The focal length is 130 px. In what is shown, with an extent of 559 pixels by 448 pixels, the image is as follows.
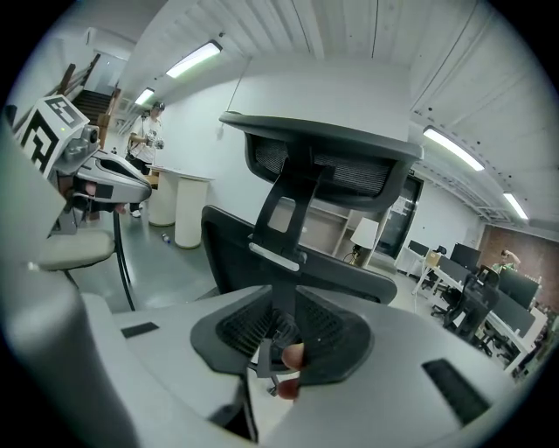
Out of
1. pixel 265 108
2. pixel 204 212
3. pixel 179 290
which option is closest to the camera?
pixel 204 212

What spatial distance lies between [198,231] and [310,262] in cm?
142.1

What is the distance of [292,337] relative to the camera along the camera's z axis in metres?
0.40

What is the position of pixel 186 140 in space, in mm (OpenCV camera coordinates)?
(-1471, -1274, 1586)

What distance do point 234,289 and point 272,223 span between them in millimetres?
832

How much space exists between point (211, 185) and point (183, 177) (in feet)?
1.44

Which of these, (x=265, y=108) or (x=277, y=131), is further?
(x=265, y=108)

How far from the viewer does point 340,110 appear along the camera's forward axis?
91.2 cm

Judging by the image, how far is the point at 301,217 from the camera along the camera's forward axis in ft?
0.55

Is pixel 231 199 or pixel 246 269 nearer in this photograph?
pixel 246 269

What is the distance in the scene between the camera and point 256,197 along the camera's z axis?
1.28 metres

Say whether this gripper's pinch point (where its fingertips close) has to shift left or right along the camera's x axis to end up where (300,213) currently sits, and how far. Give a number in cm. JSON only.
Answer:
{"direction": "right", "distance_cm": 3.2}

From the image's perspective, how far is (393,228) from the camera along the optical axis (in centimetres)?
311.6

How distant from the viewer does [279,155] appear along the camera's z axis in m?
0.23

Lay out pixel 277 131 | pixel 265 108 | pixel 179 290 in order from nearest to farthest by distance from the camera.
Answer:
pixel 277 131 < pixel 179 290 < pixel 265 108

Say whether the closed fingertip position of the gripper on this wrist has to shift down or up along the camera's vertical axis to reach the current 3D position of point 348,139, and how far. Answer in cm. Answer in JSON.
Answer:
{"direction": "up", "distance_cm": 12.3}

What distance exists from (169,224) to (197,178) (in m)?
0.96

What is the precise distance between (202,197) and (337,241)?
4.315 ft

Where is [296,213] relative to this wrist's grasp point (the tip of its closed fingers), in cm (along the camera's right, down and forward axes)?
(2.6, -6.5, 6.3)

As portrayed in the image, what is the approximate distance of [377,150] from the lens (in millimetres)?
94

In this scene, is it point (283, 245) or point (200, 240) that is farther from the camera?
point (200, 240)

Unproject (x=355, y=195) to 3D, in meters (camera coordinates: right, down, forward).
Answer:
(0.133, -0.049, 0.216)

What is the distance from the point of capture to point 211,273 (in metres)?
1.05

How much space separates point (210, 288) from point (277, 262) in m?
0.99

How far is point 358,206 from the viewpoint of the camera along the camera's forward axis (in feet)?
0.72

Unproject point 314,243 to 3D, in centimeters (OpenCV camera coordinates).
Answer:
(28.0, 18.0, 111.9)

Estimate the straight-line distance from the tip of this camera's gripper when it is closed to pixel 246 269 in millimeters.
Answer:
245
